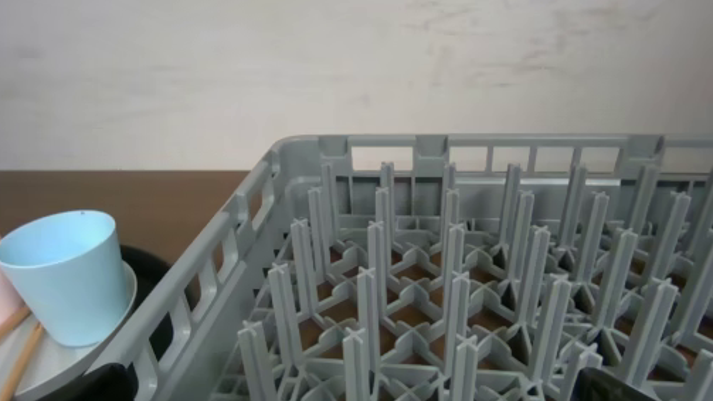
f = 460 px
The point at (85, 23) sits 59.0 centimetres from the camera.
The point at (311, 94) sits 59.7 centimetres from the camera.
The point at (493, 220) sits 45.0 centimetres from the camera.
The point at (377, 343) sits 29.1 centimetres from the camera.
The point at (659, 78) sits 54.6 centimetres from the camera.
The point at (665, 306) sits 24.9 centimetres from the camera.
